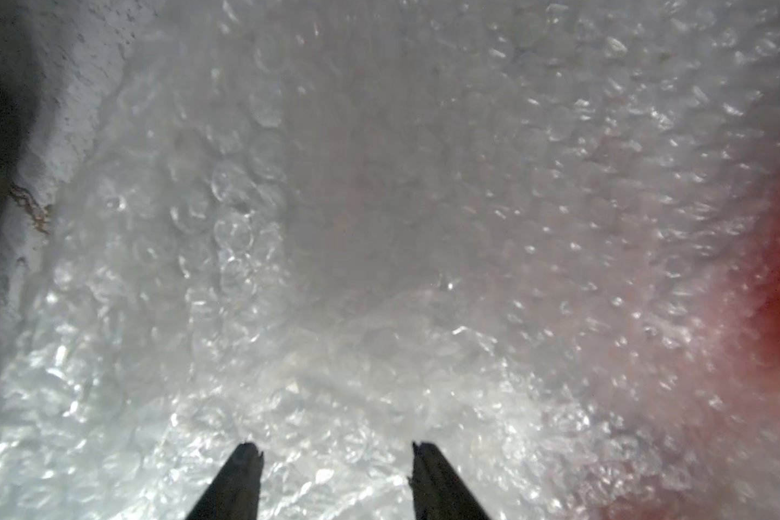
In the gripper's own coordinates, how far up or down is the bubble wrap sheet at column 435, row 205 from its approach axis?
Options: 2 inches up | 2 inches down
2 inches up
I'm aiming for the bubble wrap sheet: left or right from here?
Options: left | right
right
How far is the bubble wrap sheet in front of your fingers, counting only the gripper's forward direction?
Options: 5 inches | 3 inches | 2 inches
2 inches
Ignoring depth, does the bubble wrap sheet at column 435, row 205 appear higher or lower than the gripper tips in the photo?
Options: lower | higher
higher
